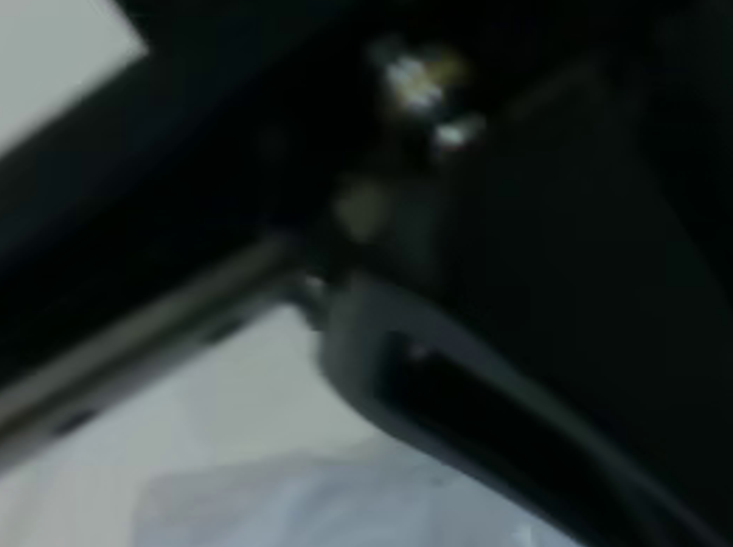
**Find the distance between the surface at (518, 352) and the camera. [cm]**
12.7 cm.

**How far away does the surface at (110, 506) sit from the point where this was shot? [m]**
0.341 m.

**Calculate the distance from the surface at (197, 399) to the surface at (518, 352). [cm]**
22.4 cm.

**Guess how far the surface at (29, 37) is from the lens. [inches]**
16.7 in.

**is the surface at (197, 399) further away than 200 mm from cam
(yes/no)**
Yes.

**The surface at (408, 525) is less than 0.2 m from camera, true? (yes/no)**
No.

